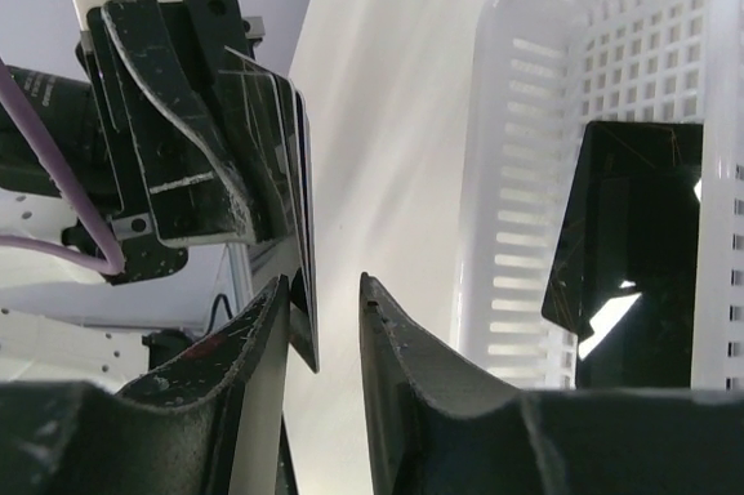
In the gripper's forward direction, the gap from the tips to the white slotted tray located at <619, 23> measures 10.9cm.
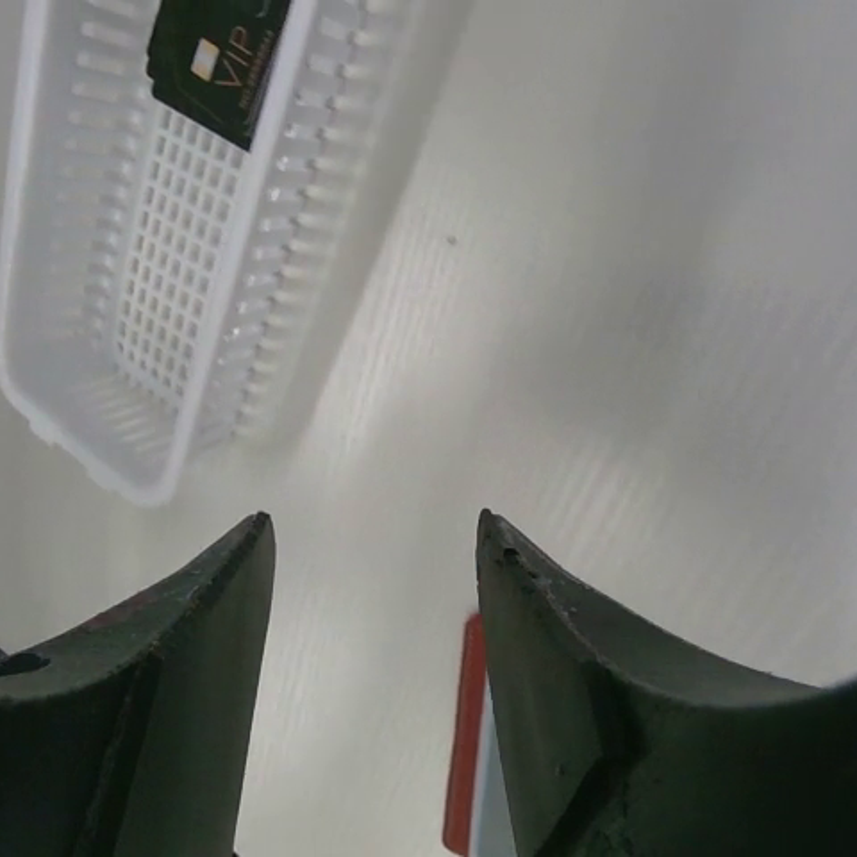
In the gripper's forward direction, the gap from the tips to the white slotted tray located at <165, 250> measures 14.6cm.
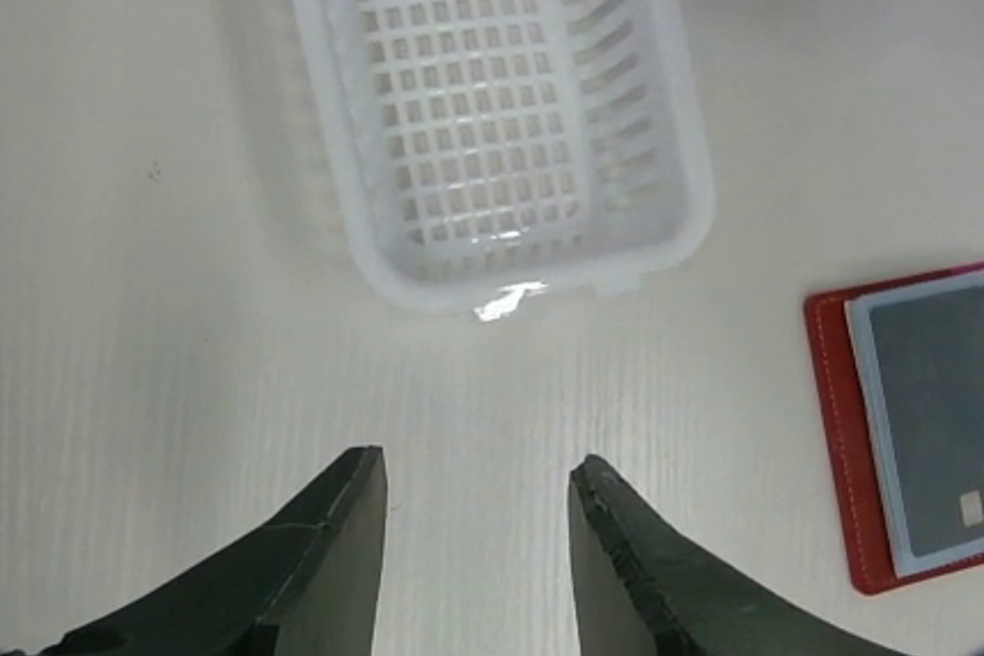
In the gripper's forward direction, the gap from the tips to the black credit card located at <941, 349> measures 12.1cm.
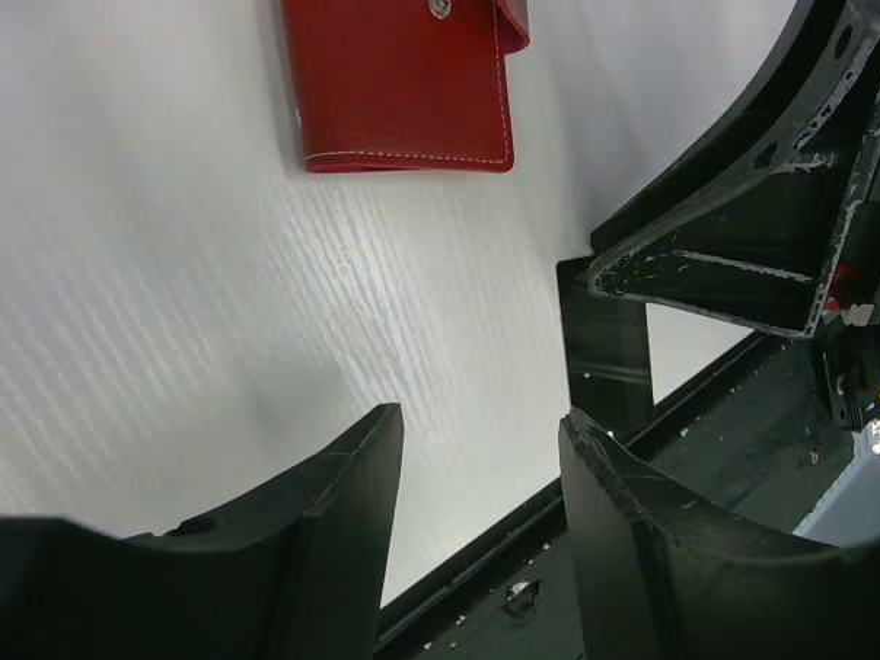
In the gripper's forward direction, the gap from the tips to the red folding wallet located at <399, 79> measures 9.4cm.
